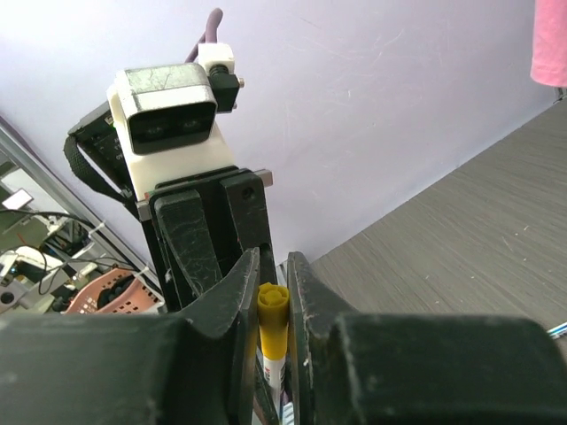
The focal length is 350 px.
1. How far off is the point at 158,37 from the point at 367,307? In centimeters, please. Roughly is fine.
roughly 59 centimeters
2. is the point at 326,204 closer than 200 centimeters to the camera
Yes.
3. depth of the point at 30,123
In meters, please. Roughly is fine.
0.63 meters or so.
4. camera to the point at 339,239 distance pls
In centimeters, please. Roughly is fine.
Estimated at 85 centimeters.
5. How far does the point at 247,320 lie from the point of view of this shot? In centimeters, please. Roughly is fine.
The point at 247,320 sits about 8 centimeters away.
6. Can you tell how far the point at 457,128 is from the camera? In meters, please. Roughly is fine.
The camera is 0.79 meters from the point at 457,128.
